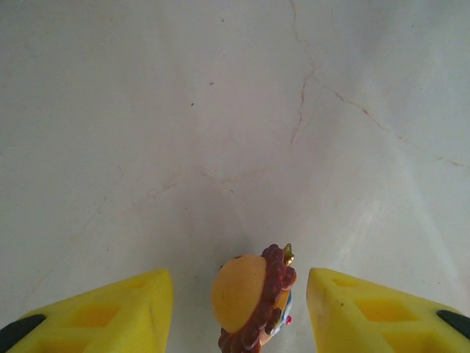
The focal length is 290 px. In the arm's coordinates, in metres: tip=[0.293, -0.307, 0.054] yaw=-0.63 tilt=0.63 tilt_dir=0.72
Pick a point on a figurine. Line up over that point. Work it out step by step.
Figurine: at (250, 298)
Going straight down, the gripper lands at: (240, 283)
Offset right in the picture: about 0.002 m
Offset up in the picture: about -0.003 m
Picture right, in the arm's axes = (cos(yaw), sin(yaw)) = (cos(-0.63), sin(-0.63)) = (0.808, -0.589)
Picture up, in the arm's axes = (-sin(yaw), cos(yaw)) = (0.589, 0.808)
Move = offset right * picture right + offset up * picture up = 0.002 * (0.808, -0.589) + (-0.003) * (0.589, 0.808) = (0.000, -0.004) m
Target = tip + move = (0.293, -0.307) + (0.000, -0.004) = (0.293, -0.311) m
Length of the move = sqrt(0.000^2 + (-0.004)^2) = 0.004 m
Lined up to begin with (within 0.02 m)? 0.004 < 0.02, so yes
